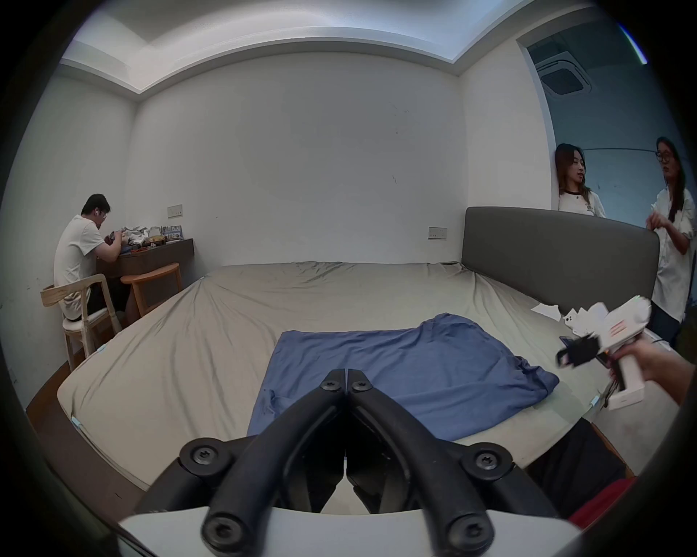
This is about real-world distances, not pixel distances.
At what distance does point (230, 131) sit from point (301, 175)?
719 millimetres

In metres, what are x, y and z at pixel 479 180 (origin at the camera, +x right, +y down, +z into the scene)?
(1.039, -0.796, 1.317)

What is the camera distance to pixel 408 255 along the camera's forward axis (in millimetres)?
1585

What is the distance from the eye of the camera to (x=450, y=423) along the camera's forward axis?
301 mm

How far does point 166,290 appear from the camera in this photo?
0.98 meters

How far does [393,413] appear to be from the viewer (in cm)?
6.6

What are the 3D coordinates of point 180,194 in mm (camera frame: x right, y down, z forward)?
(-1369, -692, 1222)

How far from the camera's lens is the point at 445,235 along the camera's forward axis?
5.150ft

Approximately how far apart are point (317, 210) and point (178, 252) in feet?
3.60

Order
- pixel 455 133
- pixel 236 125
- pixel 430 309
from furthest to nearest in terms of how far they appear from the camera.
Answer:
pixel 455 133
pixel 236 125
pixel 430 309

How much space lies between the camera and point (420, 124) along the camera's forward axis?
4.200 ft

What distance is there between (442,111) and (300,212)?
1480mm

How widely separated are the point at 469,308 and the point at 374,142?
1.30 metres

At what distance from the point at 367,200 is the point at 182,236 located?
1.53m

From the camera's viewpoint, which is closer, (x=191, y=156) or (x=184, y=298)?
(x=184, y=298)

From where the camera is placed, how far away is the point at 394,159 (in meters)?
1.36

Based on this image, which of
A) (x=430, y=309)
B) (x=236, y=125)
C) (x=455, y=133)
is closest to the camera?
(x=430, y=309)

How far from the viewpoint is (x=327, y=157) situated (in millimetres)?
1309

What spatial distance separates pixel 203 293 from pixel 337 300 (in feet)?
2.26

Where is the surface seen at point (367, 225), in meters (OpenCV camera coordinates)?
(0.135, -0.397, 1.486)

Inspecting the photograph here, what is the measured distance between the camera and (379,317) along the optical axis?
0.74 m

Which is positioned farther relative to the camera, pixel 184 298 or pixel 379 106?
pixel 379 106

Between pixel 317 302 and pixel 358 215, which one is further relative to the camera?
pixel 358 215
